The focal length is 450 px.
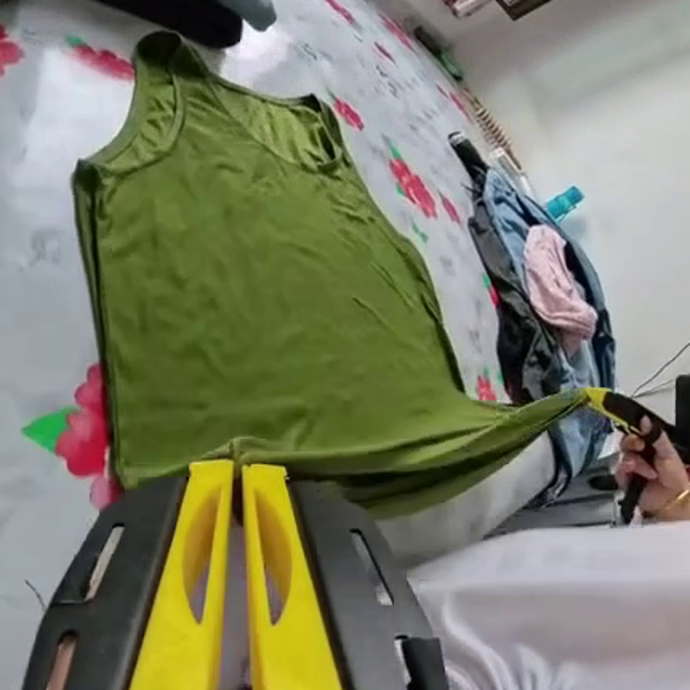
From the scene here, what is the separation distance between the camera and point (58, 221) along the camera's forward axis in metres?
0.283

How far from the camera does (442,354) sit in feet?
2.025

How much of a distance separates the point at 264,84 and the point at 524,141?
1.683 metres

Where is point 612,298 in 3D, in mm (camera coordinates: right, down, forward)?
(1063, -233, 1692)

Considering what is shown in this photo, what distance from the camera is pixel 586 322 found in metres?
0.948

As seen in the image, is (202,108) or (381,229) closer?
(202,108)

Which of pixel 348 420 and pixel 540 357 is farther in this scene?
pixel 540 357

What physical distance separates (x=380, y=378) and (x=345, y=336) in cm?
5.9

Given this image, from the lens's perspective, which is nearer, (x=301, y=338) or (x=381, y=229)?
(x=301, y=338)

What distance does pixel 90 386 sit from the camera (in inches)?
10.05

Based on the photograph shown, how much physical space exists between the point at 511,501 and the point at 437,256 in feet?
1.374

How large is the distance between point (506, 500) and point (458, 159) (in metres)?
0.935

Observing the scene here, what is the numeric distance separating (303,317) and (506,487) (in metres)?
0.462

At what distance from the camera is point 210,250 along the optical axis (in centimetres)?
37.4

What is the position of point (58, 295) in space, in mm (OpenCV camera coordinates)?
(-185, -42, 262)

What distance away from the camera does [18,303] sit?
23.9cm

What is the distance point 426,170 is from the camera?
3.138 ft

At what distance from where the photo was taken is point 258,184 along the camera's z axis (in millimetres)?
460

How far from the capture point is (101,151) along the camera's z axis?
33.7 cm

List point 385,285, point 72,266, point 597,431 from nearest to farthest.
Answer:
point 72,266, point 385,285, point 597,431

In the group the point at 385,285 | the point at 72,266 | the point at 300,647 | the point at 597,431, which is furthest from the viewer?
the point at 597,431

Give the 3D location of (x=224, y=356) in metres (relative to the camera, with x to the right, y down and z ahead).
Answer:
(-0.091, 0.007, 0.338)

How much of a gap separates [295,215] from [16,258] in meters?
0.295
